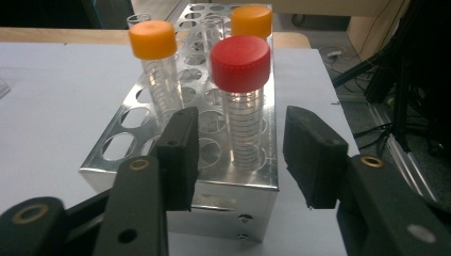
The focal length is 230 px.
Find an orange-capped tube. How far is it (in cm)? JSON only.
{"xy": [251, 17], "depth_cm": 11.0}
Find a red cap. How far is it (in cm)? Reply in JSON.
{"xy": [239, 56], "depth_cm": 6.5}
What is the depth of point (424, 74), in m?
1.096
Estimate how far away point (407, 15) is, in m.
0.991
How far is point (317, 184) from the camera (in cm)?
7.7
